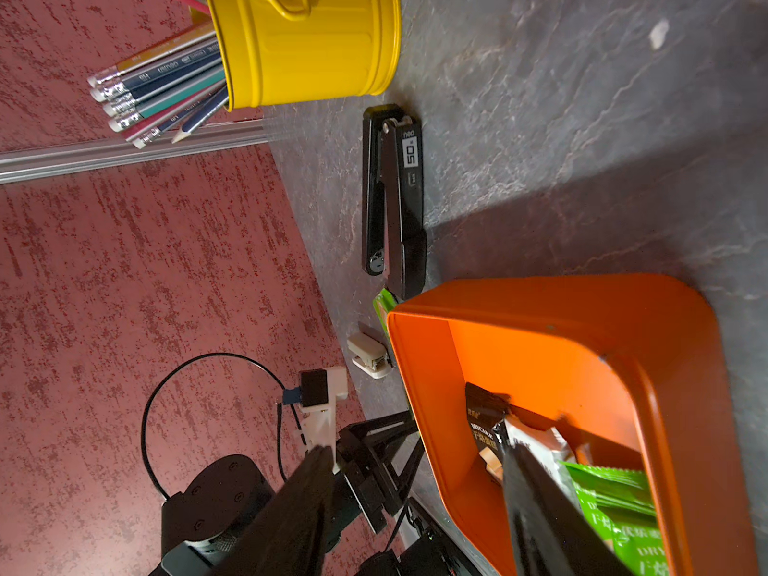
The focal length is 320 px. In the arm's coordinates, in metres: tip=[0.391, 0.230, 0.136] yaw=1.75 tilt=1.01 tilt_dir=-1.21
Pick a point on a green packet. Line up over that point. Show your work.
Green packet: at (613, 491)
Spot straight below the gripper: (415, 466)
Offset right in the image ≈ 0.030 m
Offset up in the image ≈ -0.089 m
Image right, in the arm's axes = (cos(yaw), sin(yaw)) = (cos(1.75), sin(1.75)) = (-0.178, 0.984)
Image up, in the arm's axes = (-sin(yaw), cos(yaw)) = (-0.984, -0.178)
Move = offset right × image right + offset up × image up = 0.030 × (-0.178, 0.984) + (-0.089) × (-0.984, -0.178) = (0.082, 0.045) m
New position = tip + move = (0.391, 0.230) + (0.082, 0.045) = (0.473, 0.275) m
Distance to move = √(0.082² + 0.045²) = 0.094 m
Already lined up (within 0.02 m)? 0.094 ≥ 0.02, so no
